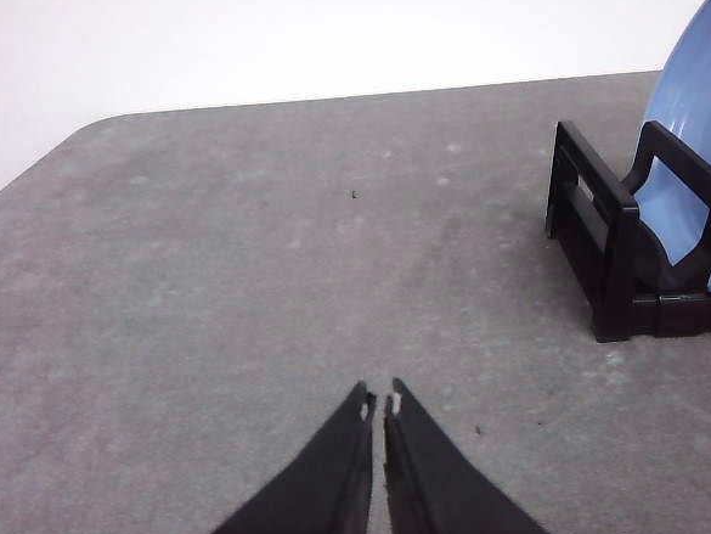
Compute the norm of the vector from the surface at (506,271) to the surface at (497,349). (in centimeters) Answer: 7.5 cm.
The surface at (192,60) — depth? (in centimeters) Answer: 69.1 cm.
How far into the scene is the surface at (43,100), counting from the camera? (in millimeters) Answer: 726 mm.
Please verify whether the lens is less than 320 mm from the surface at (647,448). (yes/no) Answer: Yes.
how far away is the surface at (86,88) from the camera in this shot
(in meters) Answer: 0.715 m.
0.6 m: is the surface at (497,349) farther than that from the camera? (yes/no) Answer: No.
